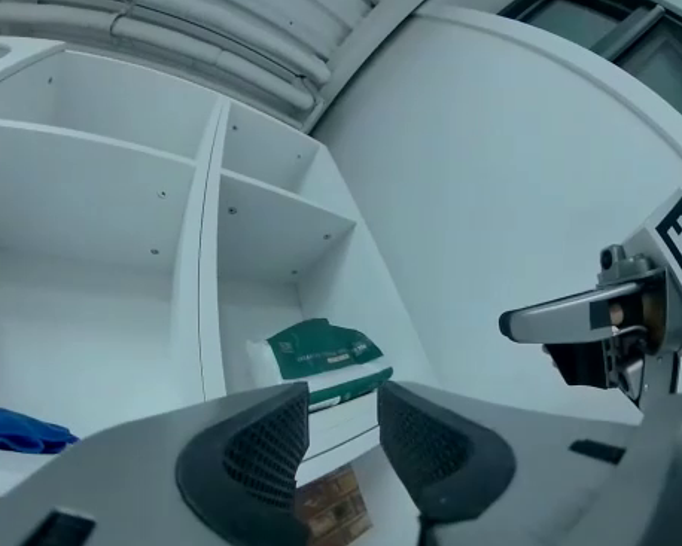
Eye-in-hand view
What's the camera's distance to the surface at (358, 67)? 1000 mm
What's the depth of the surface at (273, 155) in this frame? 551 mm
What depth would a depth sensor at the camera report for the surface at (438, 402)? 79 mm
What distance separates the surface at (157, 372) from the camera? 271 mm
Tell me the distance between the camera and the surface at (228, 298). 426 mm
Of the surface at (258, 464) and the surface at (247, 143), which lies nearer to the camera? the surface at (258, 464)
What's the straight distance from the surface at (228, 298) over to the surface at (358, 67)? 1371 mm
